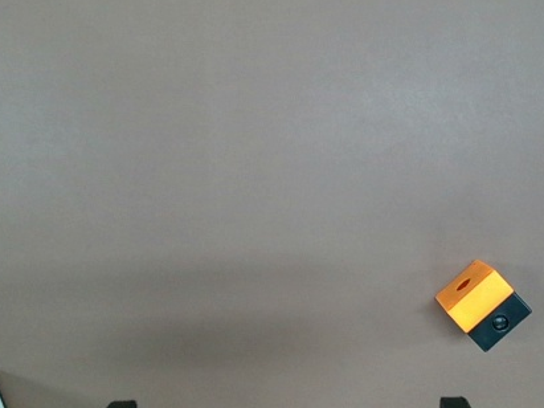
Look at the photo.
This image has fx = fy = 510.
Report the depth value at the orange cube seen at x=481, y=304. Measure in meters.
About 0.565 m
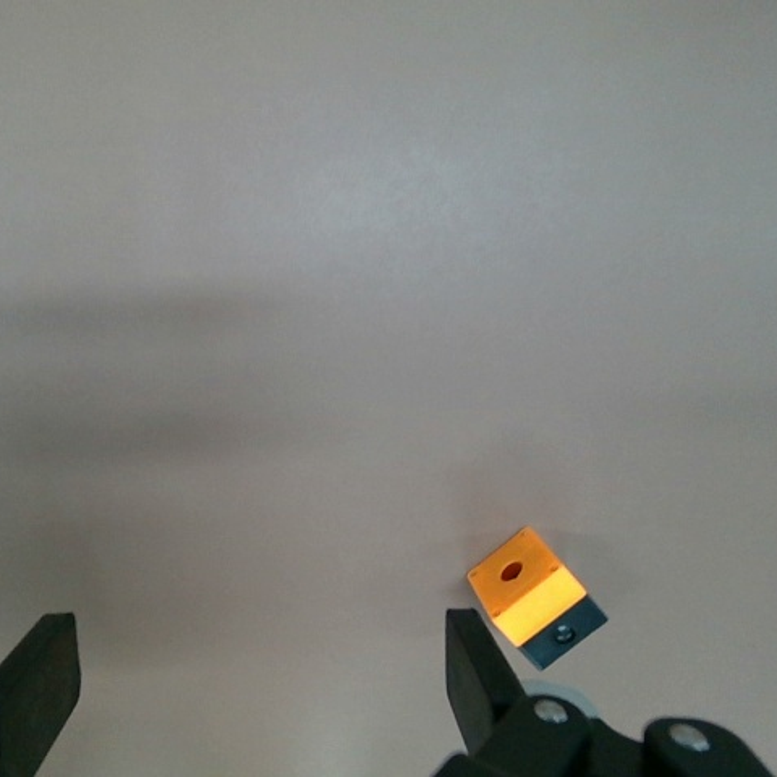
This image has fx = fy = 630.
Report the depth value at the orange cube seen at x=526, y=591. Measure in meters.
About 0.489 m
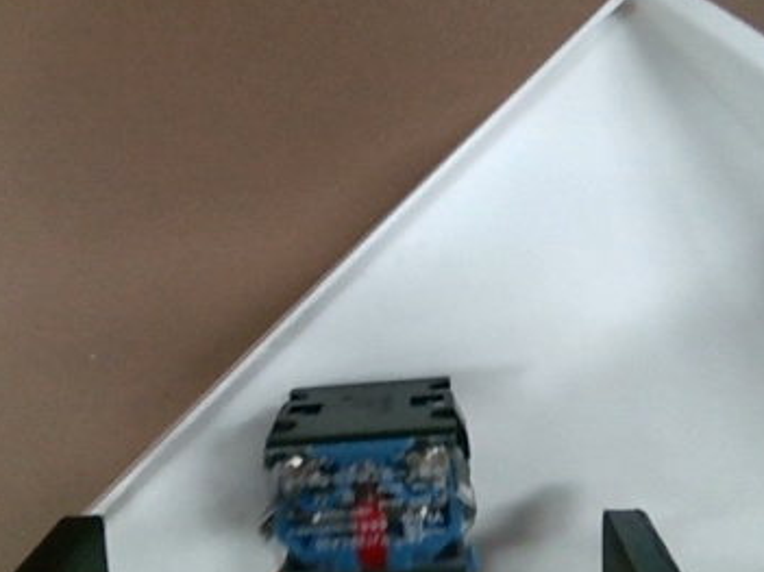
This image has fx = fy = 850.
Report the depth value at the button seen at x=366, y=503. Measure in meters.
About 0.183 m
